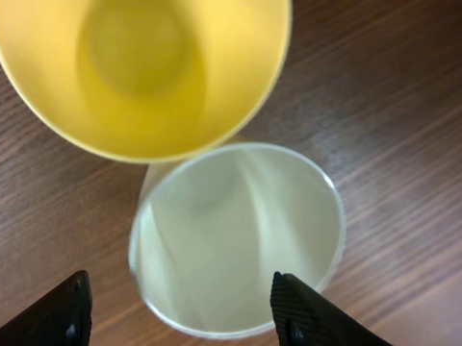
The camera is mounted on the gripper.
How far should I advance the hand so its fingertips are level with the pale yellow cup at (144, 76)?
Answer: around 0.094 metres
Exercise: find the lateral displacement from the fingertips to the pale yellow cup at (144, 76).
Answer: 0.023 metres to the left
